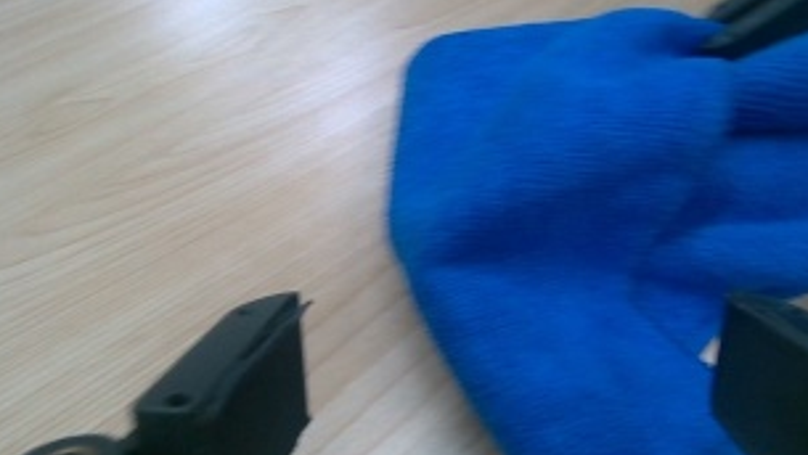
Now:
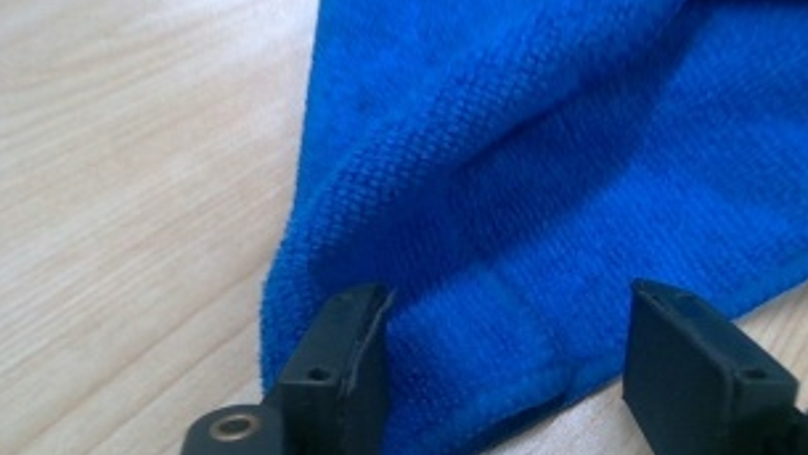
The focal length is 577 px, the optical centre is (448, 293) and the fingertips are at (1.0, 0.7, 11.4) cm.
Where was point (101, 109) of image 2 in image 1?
[162, 215]
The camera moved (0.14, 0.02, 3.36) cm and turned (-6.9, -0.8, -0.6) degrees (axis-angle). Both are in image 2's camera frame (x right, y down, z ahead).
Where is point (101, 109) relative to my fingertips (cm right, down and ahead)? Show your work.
Same point in image 1: (162, 215)
Lens distortion: small
Corrected for the turn = (162, 215) rotated by (6.9, 0.8, 0.6) degrees = (166, 140)
Parallax in x = 166 - 101 = 65 px
Pixels from centre = 166 - 448 = -282 px
Depth = (focal length * move right - pixels from centre * move ahead) / parallax = (577 * 0.14 - (-282) * 3.36) / 65 = (80.78 - (-947.52)) / 65 = 1028.3 / 65 = 15.8 cm
Right of the camera = (x - centre x) * depth / focal length = (101 - 448) * 15.8 / 577 = -9.5 cm
Down from the camera = (y - centre y) * depth / focal length = (109 - 293) * 15.8 / 577 = -5.0 cm
Offset = (right, down, depth) - fingertips = (-9.5, -5.0, 15.8) - (1.0, 0.7, 11.4) = (-10.5, -5.7, 4.4) cm
Is that point where the fingertips would close? no
